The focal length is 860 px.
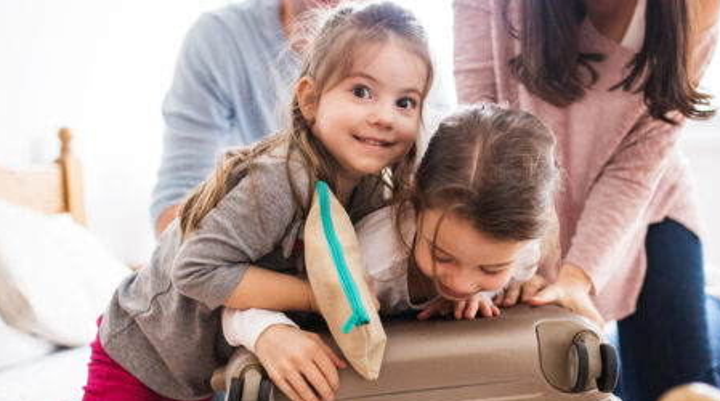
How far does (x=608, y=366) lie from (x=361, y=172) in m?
0.37

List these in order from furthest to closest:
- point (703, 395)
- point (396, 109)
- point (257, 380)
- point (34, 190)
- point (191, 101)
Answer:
point (34, 190), point (191, 101), point (396, 109), point (257, 380), point (703, 395)

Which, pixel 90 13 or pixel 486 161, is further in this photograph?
pixel 90 13

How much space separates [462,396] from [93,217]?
2074 millimetres

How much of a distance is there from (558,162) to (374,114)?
0.49 metres

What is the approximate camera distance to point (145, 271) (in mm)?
1147

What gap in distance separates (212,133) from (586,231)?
32.9 inches

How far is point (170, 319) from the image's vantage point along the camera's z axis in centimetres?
107

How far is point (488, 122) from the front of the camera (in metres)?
1.01

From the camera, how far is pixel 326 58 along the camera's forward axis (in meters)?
1.06

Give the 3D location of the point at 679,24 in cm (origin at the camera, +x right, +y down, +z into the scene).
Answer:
(48, -26, 125)

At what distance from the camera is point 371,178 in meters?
1.12

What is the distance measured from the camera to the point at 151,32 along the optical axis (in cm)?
293

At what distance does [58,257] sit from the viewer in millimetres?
2103

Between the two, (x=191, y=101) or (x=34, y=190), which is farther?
(x=34, y=190)

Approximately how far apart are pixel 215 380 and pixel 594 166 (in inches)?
29.4

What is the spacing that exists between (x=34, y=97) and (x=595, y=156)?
1.66 meters

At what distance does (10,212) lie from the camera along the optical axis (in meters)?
2.09

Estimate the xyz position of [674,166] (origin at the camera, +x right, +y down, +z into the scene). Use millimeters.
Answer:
(550, -60, 1475)

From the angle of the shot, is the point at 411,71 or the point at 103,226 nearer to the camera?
the point at 411,71

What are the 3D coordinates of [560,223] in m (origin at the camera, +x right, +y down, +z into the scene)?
(0.34, 0.04, 1.46)

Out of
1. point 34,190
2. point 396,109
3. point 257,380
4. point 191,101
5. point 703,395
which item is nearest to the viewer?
point 703,395

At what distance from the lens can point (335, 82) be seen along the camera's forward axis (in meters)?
1.05
